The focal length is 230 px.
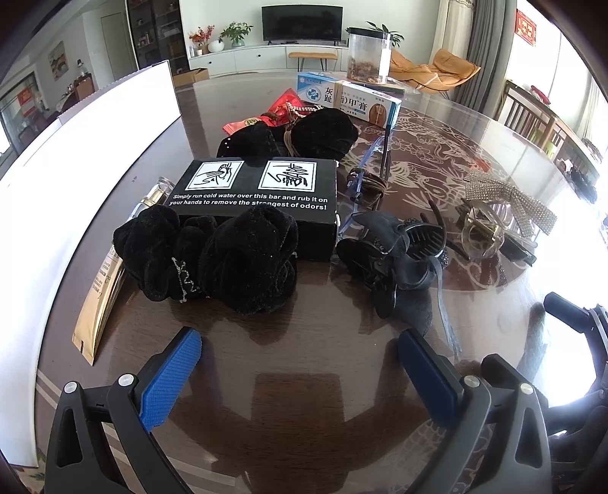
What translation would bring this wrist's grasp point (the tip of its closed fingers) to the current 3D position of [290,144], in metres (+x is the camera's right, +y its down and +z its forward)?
(-0.005, -0.127, 0.033)

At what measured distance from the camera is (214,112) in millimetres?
274

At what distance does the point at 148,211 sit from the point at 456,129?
42.7 centimetres

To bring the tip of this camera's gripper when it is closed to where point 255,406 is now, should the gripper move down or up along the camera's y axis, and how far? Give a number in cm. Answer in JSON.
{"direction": "down", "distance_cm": 3.4}

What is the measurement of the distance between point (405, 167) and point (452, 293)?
0.431 ft

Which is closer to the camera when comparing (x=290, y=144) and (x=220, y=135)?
(x=290, y=144)

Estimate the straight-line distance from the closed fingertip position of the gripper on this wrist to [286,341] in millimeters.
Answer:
17

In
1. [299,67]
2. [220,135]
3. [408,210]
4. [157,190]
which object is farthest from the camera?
[299,67]

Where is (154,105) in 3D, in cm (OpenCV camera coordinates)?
(-18.5, -20.7, 20.9)

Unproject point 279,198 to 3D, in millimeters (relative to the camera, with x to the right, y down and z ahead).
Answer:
(-10, -34, 119)

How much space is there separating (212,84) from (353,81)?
0.30m

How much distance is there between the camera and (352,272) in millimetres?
131

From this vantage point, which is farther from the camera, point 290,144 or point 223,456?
point 290,144

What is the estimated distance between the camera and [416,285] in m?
0.09

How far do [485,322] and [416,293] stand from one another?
66 mm

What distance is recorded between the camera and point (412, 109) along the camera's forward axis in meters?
0.29

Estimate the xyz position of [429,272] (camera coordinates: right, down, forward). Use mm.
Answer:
(62, 4, 96)

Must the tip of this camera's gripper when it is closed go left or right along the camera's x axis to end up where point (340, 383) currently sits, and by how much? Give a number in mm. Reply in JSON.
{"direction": "right", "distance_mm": 21}

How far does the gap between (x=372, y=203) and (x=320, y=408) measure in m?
0.14

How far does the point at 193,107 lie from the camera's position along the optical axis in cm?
29.8

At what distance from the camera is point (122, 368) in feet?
0.33

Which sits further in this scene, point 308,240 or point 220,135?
point 220,135

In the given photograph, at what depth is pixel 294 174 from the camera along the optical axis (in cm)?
12.9

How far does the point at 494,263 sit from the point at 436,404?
0.14 meters

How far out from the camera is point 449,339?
11.1 centimetres

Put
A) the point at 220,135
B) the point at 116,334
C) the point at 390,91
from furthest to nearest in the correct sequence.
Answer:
the point at 390,91
the point at 220,135
the point at 116,334

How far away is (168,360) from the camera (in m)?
0.08
